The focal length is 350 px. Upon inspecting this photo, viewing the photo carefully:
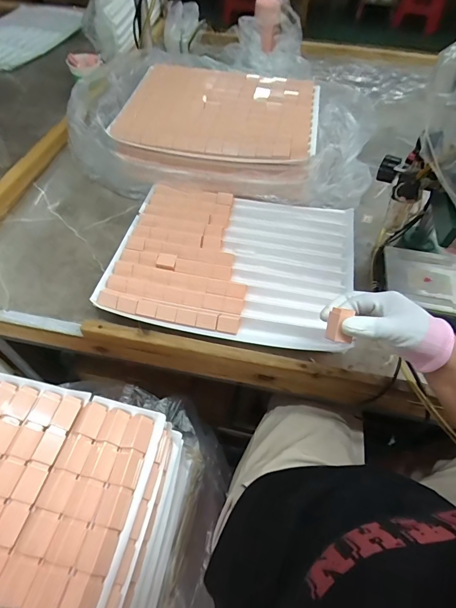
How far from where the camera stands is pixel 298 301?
54.1 centimetres

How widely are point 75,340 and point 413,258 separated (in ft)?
1.841

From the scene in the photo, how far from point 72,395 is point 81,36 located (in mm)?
1075

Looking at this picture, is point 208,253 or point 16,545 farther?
point 208,253

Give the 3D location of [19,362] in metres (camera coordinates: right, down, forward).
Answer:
(-0.423, 0.119, 0.706)

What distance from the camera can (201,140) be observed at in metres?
0.609

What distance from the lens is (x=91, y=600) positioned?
1.018ft

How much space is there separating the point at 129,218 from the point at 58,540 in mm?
527

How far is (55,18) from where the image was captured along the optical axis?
1.159m

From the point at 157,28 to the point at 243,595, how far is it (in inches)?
55.86

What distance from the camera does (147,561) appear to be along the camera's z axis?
1.289 ft

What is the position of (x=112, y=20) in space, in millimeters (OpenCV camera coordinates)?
(-306, -752, 921)

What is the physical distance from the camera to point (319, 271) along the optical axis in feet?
1.886

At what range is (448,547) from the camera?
227 millimetres

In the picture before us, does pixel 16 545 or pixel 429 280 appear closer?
pixel 16 545

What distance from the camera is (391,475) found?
0.444 meters

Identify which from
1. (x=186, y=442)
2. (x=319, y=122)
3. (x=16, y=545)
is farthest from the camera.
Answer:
(x=319, y=122)

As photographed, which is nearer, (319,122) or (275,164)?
(275,164)

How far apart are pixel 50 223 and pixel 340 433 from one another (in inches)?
24.95

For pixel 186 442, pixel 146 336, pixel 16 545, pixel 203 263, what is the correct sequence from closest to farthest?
pixel 16 545
pixel 146 336
pixel 203 263
pixel 186 442

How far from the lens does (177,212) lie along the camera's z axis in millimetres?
619

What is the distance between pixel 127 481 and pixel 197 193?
1.611ft

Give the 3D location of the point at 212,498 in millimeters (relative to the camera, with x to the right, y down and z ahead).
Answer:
(-28, 354, 631)
